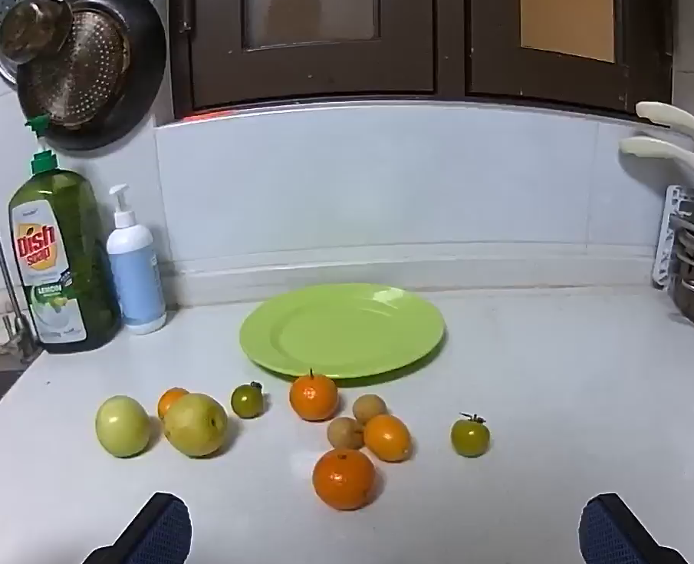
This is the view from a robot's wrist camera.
Operator: I wonder if point (662, 128) is further away from the camera than point (189, 491). (yes/no)
Robot: Yes
Operator: Give me the range from the camera to point (393, 208). [inches]
Robot: Estimated at 24.2 in.
Operator: Camera distance of point (156, 310) in inches?
Robot: That's 22.2 in.
Operator: Can you see whether point (129, 519) or point (631, 228) is farther from the camera?
Robot: That's point (631, 228).
